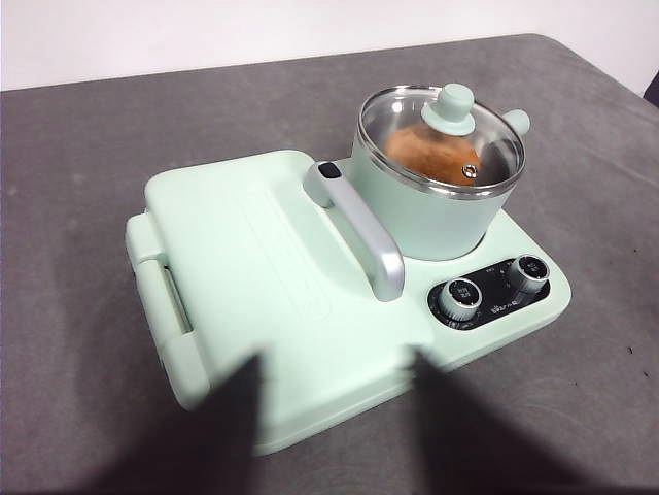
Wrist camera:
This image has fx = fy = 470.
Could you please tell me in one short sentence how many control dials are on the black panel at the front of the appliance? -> There are two control dials on the black panel.
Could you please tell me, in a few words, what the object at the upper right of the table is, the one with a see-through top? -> A pot with a glass lid
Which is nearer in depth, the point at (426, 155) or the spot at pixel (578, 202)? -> point at (426, 155)
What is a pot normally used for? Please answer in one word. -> Cooking
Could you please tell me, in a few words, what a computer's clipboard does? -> Temporarily holds copied or cut data
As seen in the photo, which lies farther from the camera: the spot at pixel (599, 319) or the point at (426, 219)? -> spot at pixel (599, 319)
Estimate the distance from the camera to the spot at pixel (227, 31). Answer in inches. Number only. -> 27
